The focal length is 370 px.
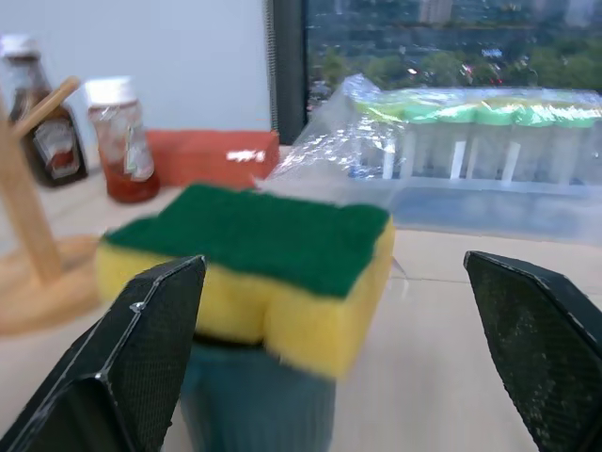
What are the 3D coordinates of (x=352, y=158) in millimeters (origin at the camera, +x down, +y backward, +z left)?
(-67, -367, -55)

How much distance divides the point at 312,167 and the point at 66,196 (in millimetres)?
325

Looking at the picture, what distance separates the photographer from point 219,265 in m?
0.125

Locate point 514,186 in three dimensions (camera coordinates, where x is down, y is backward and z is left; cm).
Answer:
(-3.8, -35.1, -20.7)

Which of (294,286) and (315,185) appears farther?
(315,185)

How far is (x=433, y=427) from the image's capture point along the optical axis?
0.189 m

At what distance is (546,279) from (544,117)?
12.83 inches

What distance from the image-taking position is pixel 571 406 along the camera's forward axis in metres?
0.062

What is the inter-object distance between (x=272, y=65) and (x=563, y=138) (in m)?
0.528

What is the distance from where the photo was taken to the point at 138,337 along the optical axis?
63 mm

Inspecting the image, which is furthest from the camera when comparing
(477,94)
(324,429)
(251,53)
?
(251,53)

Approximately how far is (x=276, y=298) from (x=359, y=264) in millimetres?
31

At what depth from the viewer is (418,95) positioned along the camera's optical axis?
1.221ft

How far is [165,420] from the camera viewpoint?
0.073 m

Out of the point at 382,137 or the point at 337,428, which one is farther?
the point at 382,137

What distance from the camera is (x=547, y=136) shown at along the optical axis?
33.2cm

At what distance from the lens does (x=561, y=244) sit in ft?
1.121

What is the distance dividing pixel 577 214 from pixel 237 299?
1.168ft

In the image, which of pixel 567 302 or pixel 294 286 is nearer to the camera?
pixel 567 302

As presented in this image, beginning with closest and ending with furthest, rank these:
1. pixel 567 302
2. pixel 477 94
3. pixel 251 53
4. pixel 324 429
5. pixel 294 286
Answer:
1. pixel 567 302
2. pixel 294 286
3. pixel 324 429
4. pixel 477 94
5. pixel 251 53

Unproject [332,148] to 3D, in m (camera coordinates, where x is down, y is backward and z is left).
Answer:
(-0.075, -0.357, -0.035)

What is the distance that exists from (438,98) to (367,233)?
272 mm

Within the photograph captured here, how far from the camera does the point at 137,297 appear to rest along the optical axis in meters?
0.069
